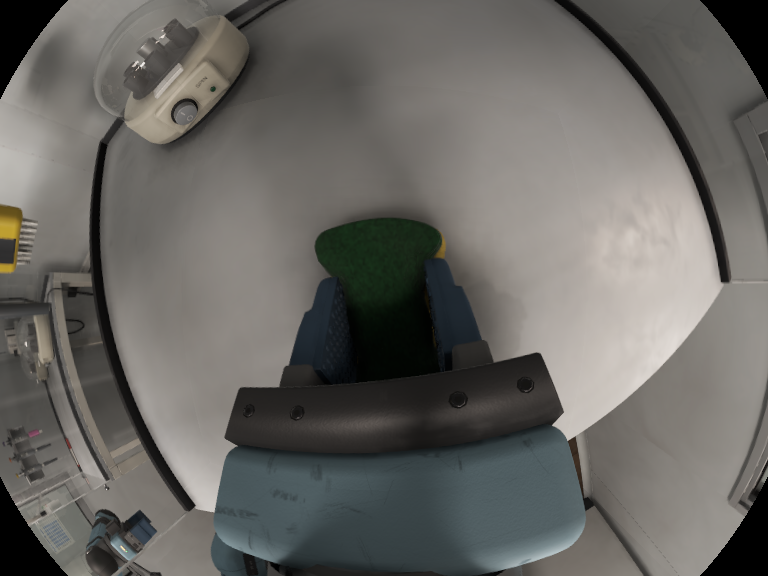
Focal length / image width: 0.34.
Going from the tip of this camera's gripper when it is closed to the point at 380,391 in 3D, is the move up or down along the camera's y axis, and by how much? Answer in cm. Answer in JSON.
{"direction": "down", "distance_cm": 2.3}

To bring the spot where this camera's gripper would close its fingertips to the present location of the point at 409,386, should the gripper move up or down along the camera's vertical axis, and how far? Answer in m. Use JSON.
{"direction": "down", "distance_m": 0.021}

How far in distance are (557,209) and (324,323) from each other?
0.501 feet

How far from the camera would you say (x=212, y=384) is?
0.542 feet

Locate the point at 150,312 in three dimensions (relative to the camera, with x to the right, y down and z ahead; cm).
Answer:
(-22.5, 2.4, 17.6)

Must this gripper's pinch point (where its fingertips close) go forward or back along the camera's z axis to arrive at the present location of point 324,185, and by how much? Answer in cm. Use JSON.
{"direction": "forward", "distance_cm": 2.0}

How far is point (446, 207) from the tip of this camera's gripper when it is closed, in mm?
63

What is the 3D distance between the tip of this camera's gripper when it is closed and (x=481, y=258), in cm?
5.9

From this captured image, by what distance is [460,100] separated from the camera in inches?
5.51

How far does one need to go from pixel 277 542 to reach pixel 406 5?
356mm

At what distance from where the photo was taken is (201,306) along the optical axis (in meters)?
0.165

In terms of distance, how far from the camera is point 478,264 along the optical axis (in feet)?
0.462

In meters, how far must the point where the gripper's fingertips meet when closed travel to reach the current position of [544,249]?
0.100

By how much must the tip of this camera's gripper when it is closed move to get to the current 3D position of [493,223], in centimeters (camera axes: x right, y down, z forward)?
(6.2, -4.2, 0.8)

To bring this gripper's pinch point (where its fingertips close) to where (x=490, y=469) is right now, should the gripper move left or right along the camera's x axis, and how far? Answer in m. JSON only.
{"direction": "right", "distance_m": 0.020}

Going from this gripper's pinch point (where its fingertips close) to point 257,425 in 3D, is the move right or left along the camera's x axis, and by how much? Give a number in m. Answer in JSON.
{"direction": "left", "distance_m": 0.039}

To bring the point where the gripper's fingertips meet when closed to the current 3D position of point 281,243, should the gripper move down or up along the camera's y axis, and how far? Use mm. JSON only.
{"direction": "up", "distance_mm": 33}

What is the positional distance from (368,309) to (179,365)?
19.1 centimetres

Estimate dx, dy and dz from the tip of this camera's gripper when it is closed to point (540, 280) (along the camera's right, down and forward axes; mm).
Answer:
(92, -9, 5)

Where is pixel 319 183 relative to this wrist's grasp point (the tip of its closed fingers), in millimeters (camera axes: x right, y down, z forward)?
(-43, -71, 21)
